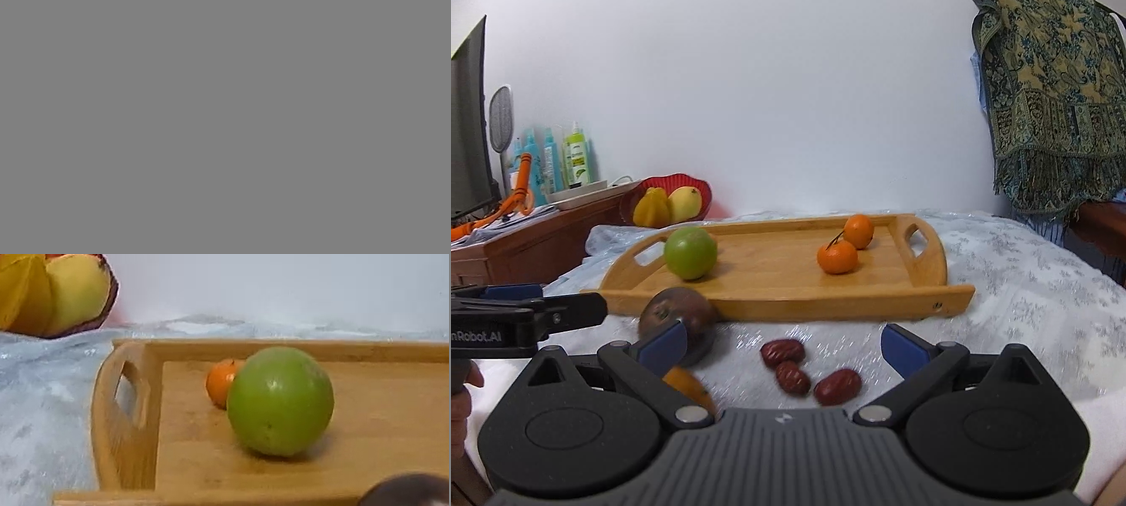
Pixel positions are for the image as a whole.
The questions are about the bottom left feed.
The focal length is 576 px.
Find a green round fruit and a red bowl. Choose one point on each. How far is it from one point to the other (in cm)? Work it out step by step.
Green round fruit: at (280, 401), depth ≈ 29.5 cm
Red bowl: at (23, 279), depth ≈ 47.2 cm
Offset in the image plane ≈ 26.3 cm
Depth offset = 47.2 - 29.5 = 17.7 cm
Total distance = √(offset in the image plane² + depth offset²) = √(26.3² + 17.7²) = 31.7 cm
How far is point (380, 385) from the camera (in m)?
0.45
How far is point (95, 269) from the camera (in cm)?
54.2
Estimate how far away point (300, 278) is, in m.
0.79
